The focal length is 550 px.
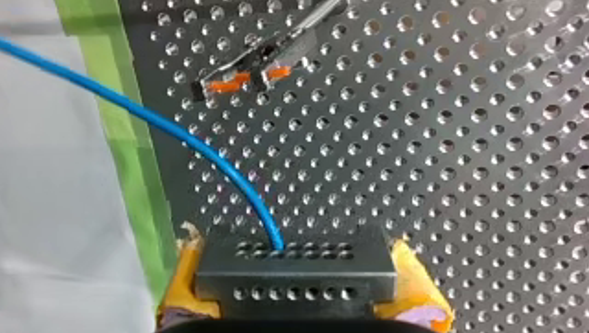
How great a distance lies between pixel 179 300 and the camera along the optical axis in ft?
0.372

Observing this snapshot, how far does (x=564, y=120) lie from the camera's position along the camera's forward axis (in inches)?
13.09

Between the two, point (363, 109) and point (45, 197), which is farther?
point (45, 197)

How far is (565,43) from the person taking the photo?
1.030ft

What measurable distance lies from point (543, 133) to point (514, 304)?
134mm

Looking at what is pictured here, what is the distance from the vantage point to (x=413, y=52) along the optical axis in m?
0.341

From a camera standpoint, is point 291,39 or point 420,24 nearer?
point 291,39

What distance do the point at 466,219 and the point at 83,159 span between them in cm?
31.0

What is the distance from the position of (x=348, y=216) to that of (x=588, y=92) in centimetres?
17.2

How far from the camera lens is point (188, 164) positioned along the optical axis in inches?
16.88

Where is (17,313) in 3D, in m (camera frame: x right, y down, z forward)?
(-0.315, 0.167, 0.622)

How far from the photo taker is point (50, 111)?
451 mm

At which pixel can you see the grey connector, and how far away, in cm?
[295, 262], 11.5 cm

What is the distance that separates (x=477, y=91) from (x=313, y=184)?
130 millimetres

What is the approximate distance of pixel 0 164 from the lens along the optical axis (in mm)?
509

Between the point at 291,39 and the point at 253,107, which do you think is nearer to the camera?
the point at 291,39

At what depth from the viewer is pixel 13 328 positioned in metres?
0.637

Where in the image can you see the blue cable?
(170, 126)

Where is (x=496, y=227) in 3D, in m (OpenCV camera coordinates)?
(0.136, 0.041, 0.376)
